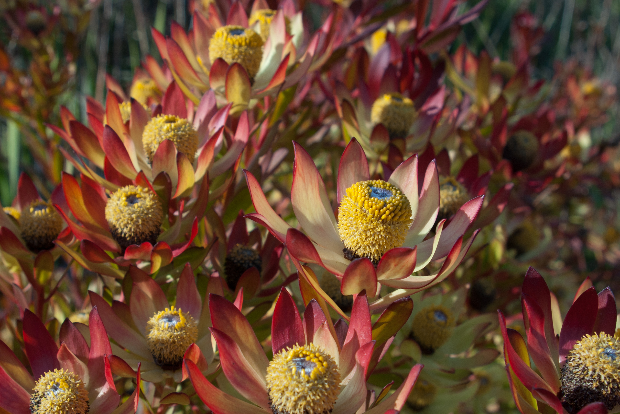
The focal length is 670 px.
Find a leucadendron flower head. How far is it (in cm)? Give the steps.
Pixel: (369, 226)
Edges: (250, 195), (468, 248)
Size in the image = √((468 - 250)² + (248 - 195)²) = 224 px
Actual size ≈ 8.6 cm
Distance from the camera = focal length · actual size / size in the image = 670 · 8.6 / 224 = 25.7 cm
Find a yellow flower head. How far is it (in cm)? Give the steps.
Pixel: (373, 219)
Edges: (356, 258), (388, 183)
Size in the image = √((388 - 356)² + (258 - 183)²) = 82 px
Actual size ≈ 3.1 cm
Distance from the camera = focal length · actual size / size in the image = 670 · 3.1 / 82 = 25.3 cm
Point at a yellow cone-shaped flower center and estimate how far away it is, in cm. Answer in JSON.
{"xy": [302, 387], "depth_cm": 21.7}
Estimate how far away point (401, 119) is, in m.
0.35
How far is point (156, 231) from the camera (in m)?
0.28
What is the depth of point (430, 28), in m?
0.36
